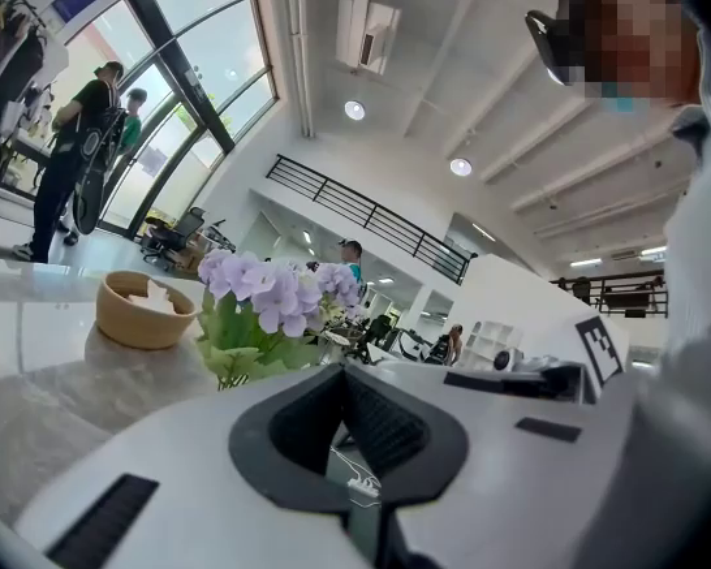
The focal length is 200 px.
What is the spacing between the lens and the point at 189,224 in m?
2.557

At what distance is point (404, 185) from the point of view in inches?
207.34

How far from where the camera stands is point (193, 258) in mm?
2874

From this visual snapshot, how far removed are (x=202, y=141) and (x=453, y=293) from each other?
6889 millimetres

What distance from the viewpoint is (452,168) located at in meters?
4.227

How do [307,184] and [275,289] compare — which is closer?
[275,289]

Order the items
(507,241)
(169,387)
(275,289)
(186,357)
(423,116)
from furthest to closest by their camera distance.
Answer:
(507,241) > (423,116) > (186,357) > (169,387) > (275,289)

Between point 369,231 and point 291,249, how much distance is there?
12.164 feet

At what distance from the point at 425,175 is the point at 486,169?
206.1 centimetres

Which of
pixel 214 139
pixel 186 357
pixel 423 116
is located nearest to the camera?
pixel 186 357

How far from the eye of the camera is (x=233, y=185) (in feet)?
12.245

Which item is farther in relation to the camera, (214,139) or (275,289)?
(214,139)

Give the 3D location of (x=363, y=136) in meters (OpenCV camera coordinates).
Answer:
(0.333, -4.500, 5.041)

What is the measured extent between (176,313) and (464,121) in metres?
6.373

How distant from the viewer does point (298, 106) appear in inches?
149.94

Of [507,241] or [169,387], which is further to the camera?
[507,241]

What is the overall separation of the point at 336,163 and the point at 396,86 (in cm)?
260.5

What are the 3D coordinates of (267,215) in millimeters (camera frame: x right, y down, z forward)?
(-2966, -2324, 6002)

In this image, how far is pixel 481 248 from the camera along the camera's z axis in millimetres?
6788

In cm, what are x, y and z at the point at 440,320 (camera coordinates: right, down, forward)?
(326.8, 142.3, 730.4)

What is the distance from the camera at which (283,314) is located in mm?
140

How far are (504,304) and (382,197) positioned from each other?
3.990 m

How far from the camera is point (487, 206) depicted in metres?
5.674
